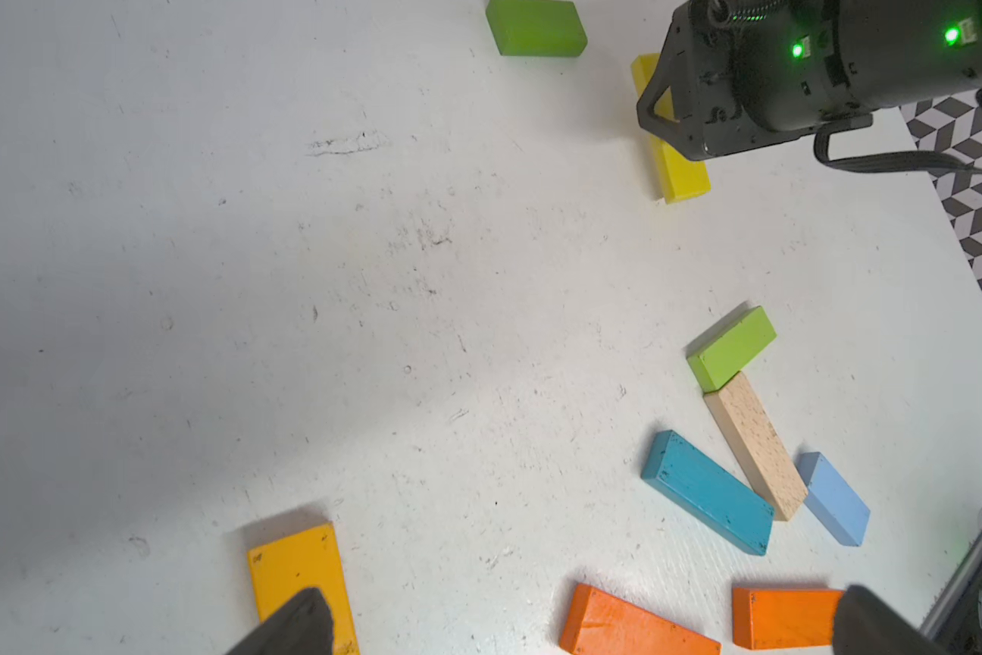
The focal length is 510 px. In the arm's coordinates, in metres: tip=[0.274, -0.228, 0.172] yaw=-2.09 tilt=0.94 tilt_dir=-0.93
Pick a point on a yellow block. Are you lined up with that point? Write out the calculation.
Yellow block: at (297, 562)
Where the gripper would land if lowered vertically: (390, 551)
Gap right in the picture ≈ -0.037 m
Gap up in the picture ≈ -0.002 m
Picture right, in the arm's axes = (cos(yaw), sin(yaw)) = (cos(-2.09), sin(-2.09)) = (-0.496, -0.868)
Picture up, in the arm's axes = (-sin(yaw), cos(yaw)) = (0.868, -0.496)
Move = gap right × picture right + gap up × picture up = -0.037 × (-0.496, -0.868) + (-0.002) × (0.868, -0.496) = (0.017, 0.033) m
Target = tip + move = (0.274, -0.228) + (0.017, 0.033) = (0.291, -0.195) m
Distance to move = √(0.017² + 0.033²) = 0.037 m
Lined up (within 0.02 m)? 0.037 ≥ 0.02, so no
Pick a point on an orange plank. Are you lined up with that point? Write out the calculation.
Orange plank: at (615, 632)
Where the gripper would land if lowered vertically: (390, 551)
Gap right in the picture ≈ 0.108 m
Gap up in the picture ≈ -0.036 m
Picture right, in the arm's axes = (cos(yaw), sin(yaw)) = (cos(-2.09), sin(-2.09)) = (-0.496, -0.868)
Picture up, in the arm's axes = (-sin(yaw), cos(yaw)) = (0.868, -0.496)
Move = gap right × picture right + gap up × picture up = 0.108 × (-0.496, -0.868) + (-0.036) × (0.868, -0.496) = (-0.085, -0.076) m
Target = tip + move = (0.274, -0.228) + (-0.085, -0.076) = (0.189, -0.304) m
Distance to move = √((-0.085)² + (-0.076)²) = 0.114 m
Lined up (within 0.02 m)? 0.114 ≥ 0.02, so no
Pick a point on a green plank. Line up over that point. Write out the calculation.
Green plank: at (726, 354)
Where the gripper would land if lowered vertically: (390, 551)
Gap right in the picture ≈ 0.199 m
Gap up in the picture ≈ 0.105 m
Picture right, in the arm's axes = (cos(yaw), sin(yaw)) = (cos(-2.09), sin(-2.09)) = (-0.496, -0.868)
Picture up, in the arm's axes = (-sin(yaw), cos(yaw)) = (0.868, -0.496)
Move = gap right × picture right + gap up × picture up = 0.199 × (-0.496, -0.868) + 0.105 × (0.868, -0.496) = (-0.008, -0.225) m
Target = tip + move = (0.274, -0.228) + (-0.008, -0.225) = (0.266, -0.453) m
Distance to move = √((-0.008)² + (-0.225)²) = 0.225 m
Already lined up (within 0.02 m)? 0.225 ≥ 0.02, so no
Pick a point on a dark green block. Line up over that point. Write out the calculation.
Dark green block: at (534, 26)
Where the gripper would land if lowered vertically: (390, 551)
Gap right in the picture ≈ 0.054 m
Gap up in the picture ≈ 0.283 m
Picture right, in the arm's axes = (cos(yaw), sin(yaw)) = (cos(-2.09), sin(-2.09)) = (-0.496, -0.868)
Picture up, in the arm's axes = (-sin(yaw), cos(yaw)) = (0.868, -0.496)
Move = gap right × picture right + gap up × picture up = 0.054 × (-0.496, -0.868) + 0.283 × (0.868, -0.496) = (0.219, -0.187) m
Target = tip + move = (0.274, -0.228) + (0.219, -0.187) = (0.493, -0.415) m
Distance to move = √(0.219² + (-0.187)²) = 0.288 m
Already lined up (within 0.02 m)? 0.288 ≥ 0.02, so no
